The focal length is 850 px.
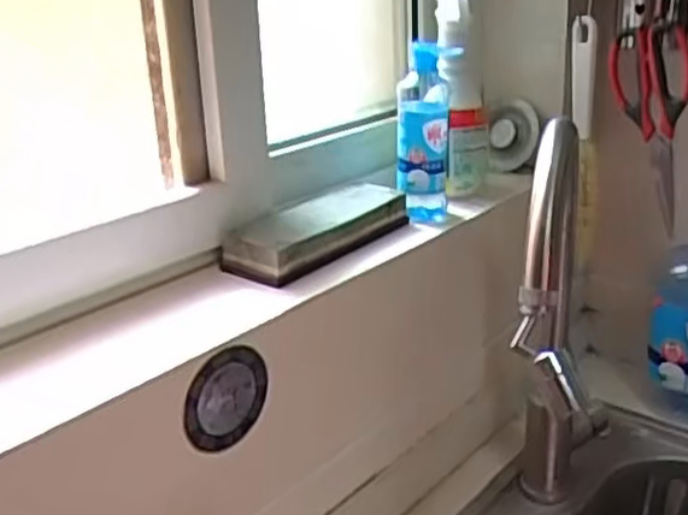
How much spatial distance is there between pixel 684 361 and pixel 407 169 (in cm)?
38.7

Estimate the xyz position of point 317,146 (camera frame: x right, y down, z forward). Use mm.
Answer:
(-25, -109, 845)

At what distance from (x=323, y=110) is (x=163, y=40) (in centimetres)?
49.2

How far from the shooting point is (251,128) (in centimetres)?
73.0

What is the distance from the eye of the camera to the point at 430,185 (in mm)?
826

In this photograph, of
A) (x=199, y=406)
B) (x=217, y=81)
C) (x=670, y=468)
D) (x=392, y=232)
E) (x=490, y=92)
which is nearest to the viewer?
(x=199, y=406)

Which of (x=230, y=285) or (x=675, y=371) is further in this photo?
(x=675, y=371)

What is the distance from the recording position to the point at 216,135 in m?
0.701

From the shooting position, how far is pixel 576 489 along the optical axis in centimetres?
83.7

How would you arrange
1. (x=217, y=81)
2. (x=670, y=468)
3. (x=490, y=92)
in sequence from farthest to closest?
1. (x=490, y=92)
2. (x=670, y=468)
3. (x=217, y=81)

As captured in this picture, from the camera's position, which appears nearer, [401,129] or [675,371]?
[401,129]

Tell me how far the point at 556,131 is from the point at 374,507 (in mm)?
383

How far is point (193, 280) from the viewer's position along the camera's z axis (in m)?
0.710

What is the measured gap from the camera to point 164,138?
69.9 cm

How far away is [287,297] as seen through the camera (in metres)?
0.673

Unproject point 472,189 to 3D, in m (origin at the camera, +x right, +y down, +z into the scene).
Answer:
(0.135, -0.071, 0.885)

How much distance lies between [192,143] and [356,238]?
6.28 inches

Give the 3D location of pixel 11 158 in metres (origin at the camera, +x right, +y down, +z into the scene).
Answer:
(-0.299, -0.091, 0.814)

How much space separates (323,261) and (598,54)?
394mm

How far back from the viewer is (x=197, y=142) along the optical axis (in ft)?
2.295

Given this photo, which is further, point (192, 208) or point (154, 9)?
point (192, 208)

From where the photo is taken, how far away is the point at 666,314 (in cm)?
90.6

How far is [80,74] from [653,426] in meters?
0.692
